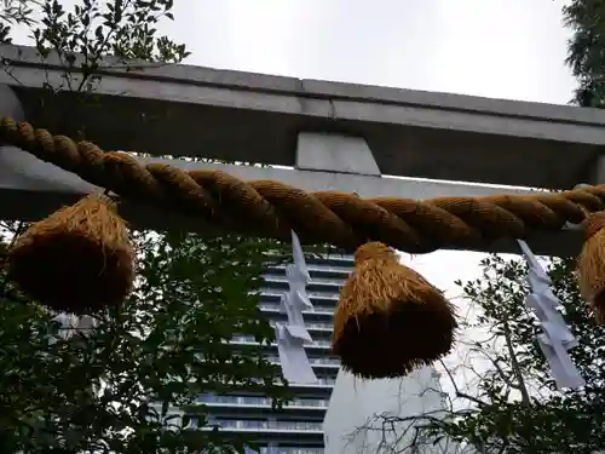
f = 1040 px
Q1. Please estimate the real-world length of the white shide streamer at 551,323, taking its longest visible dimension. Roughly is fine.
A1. 0.4 m or so.

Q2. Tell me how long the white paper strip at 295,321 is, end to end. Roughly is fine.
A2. 0.4 m end to end.

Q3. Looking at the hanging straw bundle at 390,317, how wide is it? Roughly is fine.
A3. Around 0.4 m, I'd say.

